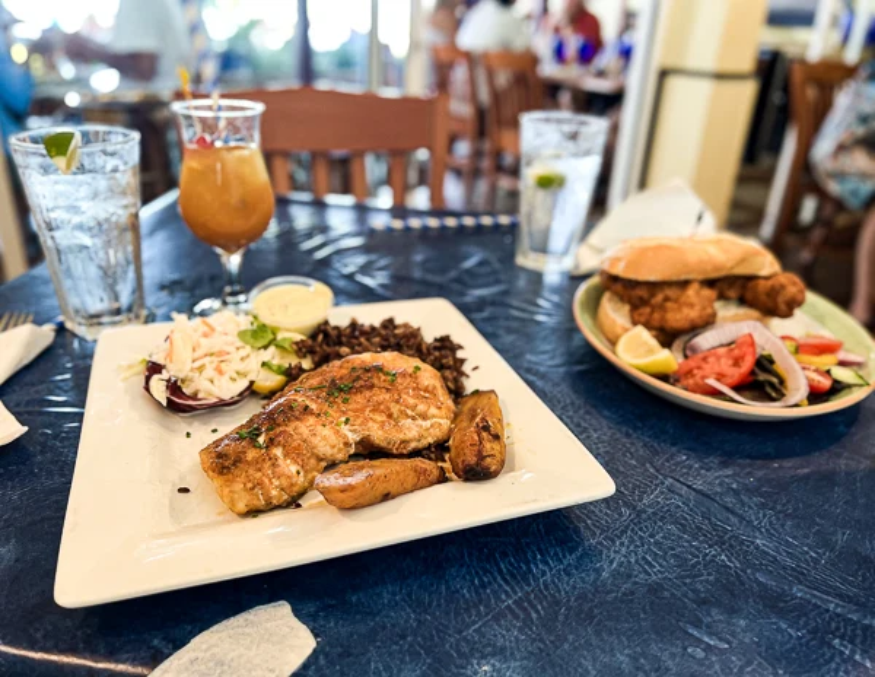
- nearer of the sliced red onion near (761, 347) and the grilled fish fillet near (328, 426): The grilled fish fillet.
- the tall drinking glass near (223, 186) width estimate: 0.066 metres.
- real length of the sandwich bun near (690, 258): 0.128 metres.
- the sliced red onion near (761, 347) span: 0.077 metres.
- approx. length of the tall drinking glass near (223, 186): 0.155 metres.
